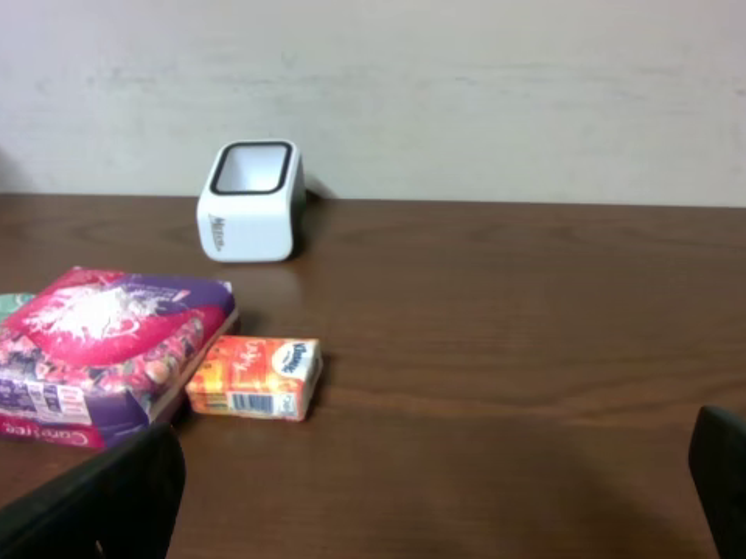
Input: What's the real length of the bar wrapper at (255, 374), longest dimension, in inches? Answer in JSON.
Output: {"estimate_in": 2.9}
